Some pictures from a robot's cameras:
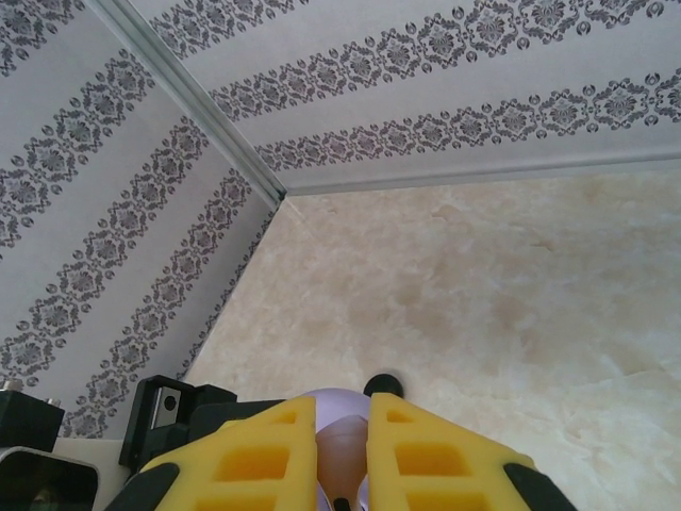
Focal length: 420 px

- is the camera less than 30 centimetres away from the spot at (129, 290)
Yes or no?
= no
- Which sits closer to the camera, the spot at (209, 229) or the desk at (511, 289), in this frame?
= desk at (511, 289)
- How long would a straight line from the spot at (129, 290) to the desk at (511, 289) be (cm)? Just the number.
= 58.4
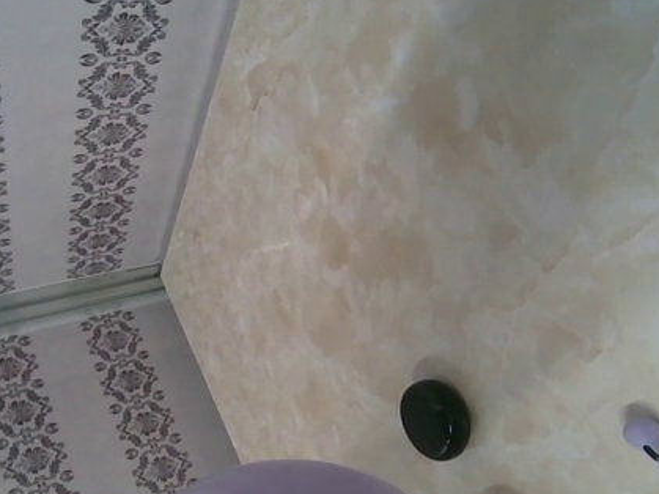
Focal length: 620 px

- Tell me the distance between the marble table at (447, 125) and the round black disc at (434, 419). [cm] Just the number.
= 16.5
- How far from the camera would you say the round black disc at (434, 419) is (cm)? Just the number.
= 35.7
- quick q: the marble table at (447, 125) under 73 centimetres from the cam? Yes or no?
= yes
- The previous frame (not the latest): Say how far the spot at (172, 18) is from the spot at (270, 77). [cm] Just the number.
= 16.9
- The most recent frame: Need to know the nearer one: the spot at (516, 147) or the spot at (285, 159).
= spot at (516, 147)
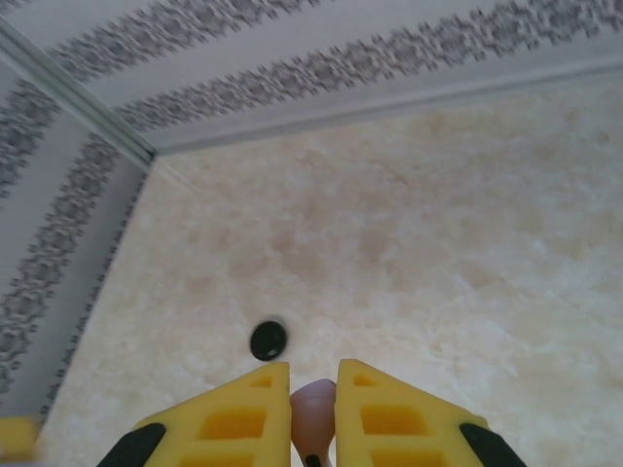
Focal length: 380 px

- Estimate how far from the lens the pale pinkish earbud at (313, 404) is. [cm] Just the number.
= 8.9
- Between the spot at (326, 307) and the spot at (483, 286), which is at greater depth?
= spot at (326, 307)
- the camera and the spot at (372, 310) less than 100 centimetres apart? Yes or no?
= yes
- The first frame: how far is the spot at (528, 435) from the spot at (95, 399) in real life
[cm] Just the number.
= 62.1
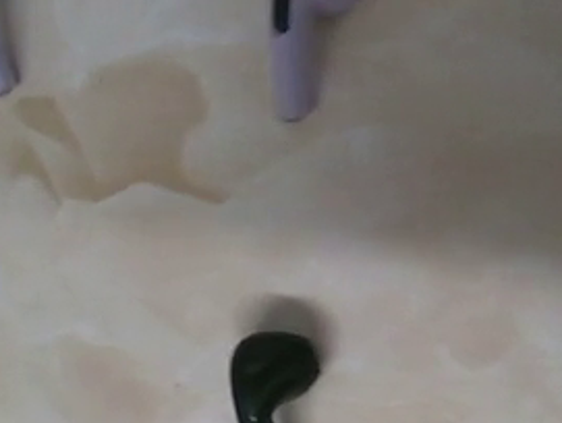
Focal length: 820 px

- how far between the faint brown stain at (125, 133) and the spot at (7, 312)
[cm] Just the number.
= 4.7
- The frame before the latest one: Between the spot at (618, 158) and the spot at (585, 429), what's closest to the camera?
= spot at (585, 429)
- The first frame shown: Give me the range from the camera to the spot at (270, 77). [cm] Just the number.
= 66.2
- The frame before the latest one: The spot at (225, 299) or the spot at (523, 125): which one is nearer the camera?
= spot at (523, 125)
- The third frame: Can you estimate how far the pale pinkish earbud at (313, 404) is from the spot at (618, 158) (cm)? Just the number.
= 46.7
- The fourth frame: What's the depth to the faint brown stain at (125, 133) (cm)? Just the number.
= 16.1
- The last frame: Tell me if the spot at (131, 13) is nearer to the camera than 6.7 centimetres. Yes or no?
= no
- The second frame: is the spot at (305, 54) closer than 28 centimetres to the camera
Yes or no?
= no
